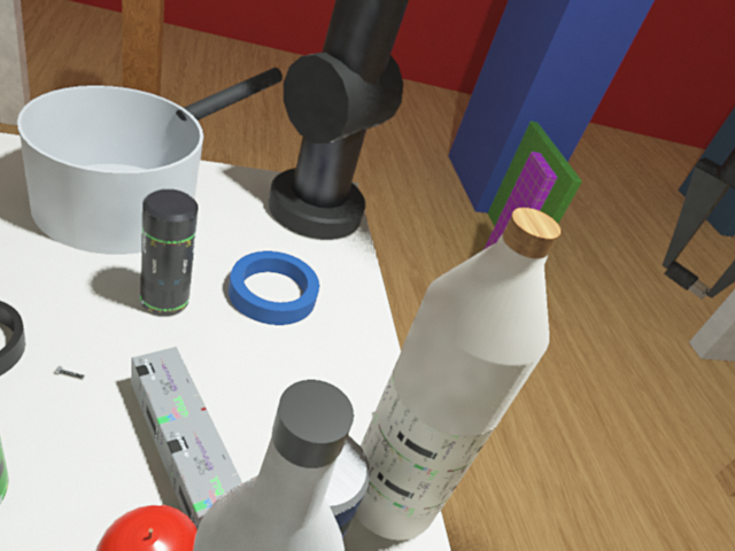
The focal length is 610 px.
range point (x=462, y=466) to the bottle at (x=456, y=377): 105 mm
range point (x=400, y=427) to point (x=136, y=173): 397 mm
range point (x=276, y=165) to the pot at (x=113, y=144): 1868 mm
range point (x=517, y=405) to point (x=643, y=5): 1540 mm
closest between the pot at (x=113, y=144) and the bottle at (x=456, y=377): the bottle
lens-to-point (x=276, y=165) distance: 2650 mm
